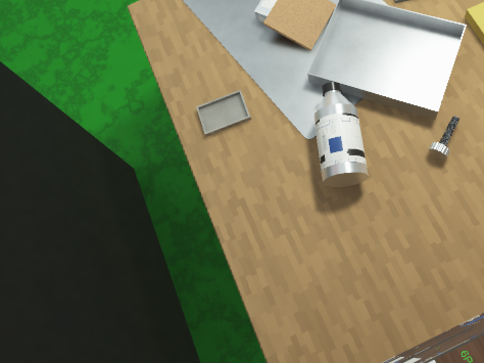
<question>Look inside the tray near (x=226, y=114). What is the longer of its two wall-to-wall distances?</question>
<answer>7.2 cm</answer>
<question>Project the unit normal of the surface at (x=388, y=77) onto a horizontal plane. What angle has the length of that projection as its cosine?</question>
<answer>90°</answer>
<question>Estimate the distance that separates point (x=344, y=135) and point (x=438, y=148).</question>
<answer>13.8 cm</answer>
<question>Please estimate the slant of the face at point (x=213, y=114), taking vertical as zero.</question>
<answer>90°</answer>
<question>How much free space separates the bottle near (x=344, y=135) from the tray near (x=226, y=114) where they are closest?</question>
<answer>10.6 cm</answer>
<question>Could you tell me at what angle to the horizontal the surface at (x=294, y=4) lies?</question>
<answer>19°</answer>
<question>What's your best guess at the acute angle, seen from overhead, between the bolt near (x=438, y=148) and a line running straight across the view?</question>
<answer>58°</answer>
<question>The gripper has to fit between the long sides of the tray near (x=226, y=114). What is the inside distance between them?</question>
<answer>4.7 cm</answer>
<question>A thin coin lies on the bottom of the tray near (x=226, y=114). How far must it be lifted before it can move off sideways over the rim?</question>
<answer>0.8 cm</answer>
